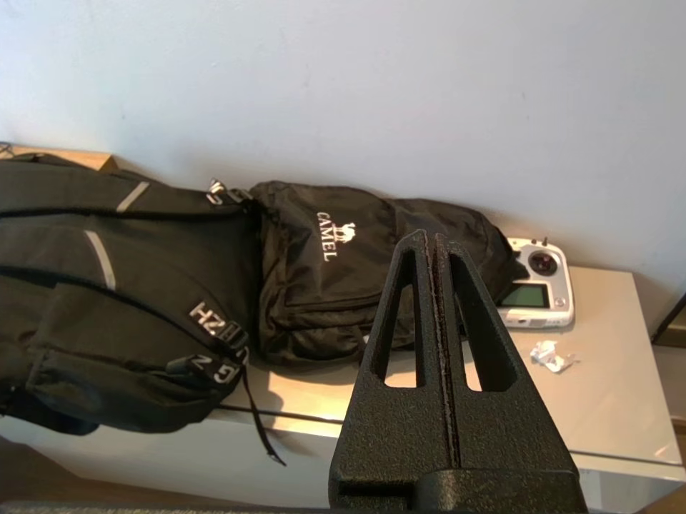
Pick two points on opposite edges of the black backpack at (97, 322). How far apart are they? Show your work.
Real size: about 30.2 cm
Edge pixels: (97, 173), (97, 424)
Apparent size = 424 - 173 = 251 px
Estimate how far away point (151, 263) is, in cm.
51.6
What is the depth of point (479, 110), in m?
0.622
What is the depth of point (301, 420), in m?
0.618
